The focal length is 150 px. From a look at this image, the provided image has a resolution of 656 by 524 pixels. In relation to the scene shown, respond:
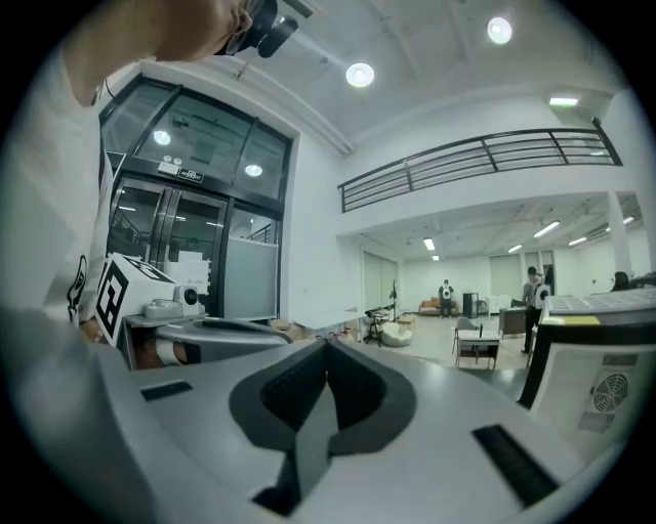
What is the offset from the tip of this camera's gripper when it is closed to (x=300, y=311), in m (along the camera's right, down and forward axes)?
(-0.505, 0.773, 2.383)

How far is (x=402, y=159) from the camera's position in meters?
2.601

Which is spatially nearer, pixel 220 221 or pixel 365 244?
pixel 220 221

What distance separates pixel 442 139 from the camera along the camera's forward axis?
6.962ft

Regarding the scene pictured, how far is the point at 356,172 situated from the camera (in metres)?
3.418

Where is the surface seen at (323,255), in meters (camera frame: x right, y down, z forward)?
(-0.158, -0.145, 3.039)

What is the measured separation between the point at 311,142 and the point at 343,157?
1.131 m

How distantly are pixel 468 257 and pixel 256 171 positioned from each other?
7.902 metres

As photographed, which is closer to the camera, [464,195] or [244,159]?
[464,195]

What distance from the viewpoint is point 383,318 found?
4577 millimetres

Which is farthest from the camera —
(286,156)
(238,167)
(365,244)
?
(365,244)

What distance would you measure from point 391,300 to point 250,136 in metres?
6.800

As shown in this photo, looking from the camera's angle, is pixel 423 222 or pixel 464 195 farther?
pixel 423 222

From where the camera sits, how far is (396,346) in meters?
3.393

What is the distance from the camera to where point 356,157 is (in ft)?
11.436

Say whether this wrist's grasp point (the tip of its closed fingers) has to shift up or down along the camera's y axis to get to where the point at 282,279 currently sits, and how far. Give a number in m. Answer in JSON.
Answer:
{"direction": "down", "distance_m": 0.234}

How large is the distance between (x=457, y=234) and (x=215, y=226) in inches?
207.27

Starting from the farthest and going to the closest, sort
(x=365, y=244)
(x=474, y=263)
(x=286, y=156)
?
(x=474, y=263) → (x=365, y=244) → (x=286, y=156)

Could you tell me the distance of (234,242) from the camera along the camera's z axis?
6.722 feet

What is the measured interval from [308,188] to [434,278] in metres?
6.416

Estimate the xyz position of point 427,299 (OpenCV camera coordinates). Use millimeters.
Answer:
(4352, 1659, 6175)

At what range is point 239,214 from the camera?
2.183m

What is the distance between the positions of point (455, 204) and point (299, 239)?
2577mm

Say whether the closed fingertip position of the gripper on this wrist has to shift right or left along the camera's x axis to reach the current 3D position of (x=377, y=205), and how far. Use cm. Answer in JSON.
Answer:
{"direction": "right", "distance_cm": 88.7}

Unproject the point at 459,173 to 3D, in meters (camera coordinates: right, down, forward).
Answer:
(2.204, -1.537, 1.959)

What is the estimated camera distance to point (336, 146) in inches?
137.70

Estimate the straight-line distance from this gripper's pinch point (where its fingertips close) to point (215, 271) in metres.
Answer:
2.295
